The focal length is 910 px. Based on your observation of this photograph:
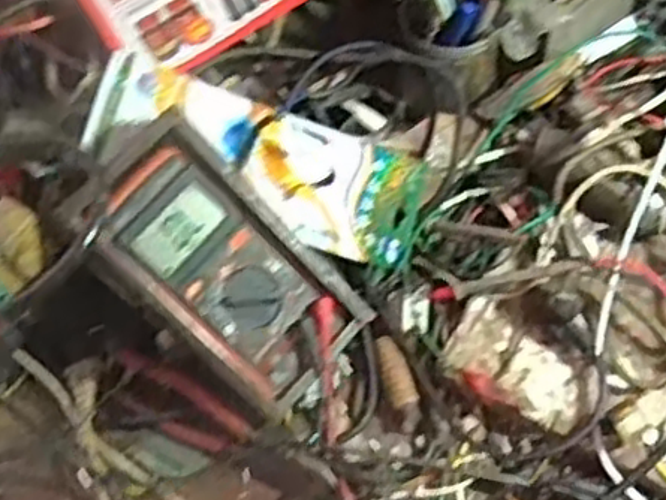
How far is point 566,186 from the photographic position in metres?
0.68

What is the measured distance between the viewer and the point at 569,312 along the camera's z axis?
0.64 metres

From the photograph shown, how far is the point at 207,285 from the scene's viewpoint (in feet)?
2.01

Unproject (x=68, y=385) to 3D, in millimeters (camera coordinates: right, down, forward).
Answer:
(-189, 97, 648)

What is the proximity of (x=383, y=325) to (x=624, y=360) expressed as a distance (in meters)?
0.17

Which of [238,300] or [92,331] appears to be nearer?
[238,300]

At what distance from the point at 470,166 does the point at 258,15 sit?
201 millimetres

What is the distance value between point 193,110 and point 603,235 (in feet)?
1.06

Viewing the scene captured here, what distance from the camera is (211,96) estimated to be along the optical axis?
2.160ft

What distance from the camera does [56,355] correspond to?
0.69 meters

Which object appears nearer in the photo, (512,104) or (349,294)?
(349,294)

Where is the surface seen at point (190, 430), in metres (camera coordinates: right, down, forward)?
(-0.101, 0.128, 0.646)

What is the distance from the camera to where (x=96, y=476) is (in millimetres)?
616

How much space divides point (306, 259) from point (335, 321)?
49 mm

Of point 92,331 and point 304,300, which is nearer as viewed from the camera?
point 304,300

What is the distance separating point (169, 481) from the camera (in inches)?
24.68

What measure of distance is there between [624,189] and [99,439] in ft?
1.37

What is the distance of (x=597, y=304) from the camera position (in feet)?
2.16

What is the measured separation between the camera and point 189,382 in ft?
2.04

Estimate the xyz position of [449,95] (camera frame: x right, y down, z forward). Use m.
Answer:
(0.091, -0.120, 0.703)

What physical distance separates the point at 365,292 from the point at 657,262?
0.751 ft
